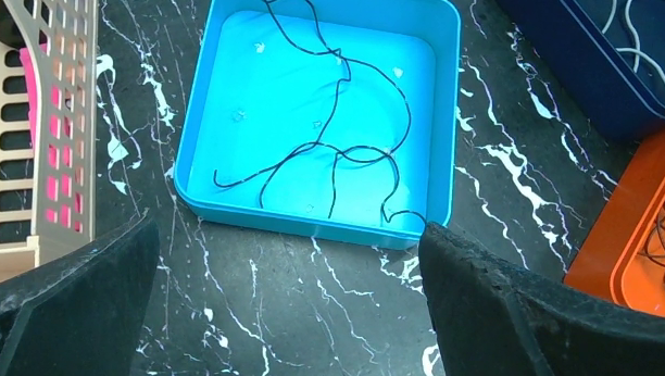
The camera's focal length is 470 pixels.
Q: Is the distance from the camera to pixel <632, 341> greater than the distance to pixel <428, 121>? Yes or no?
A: no
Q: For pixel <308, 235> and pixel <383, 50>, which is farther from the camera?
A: pixel <383, 50>
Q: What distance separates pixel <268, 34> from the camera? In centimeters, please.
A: 38.8
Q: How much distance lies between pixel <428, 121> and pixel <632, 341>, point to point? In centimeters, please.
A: 33.9
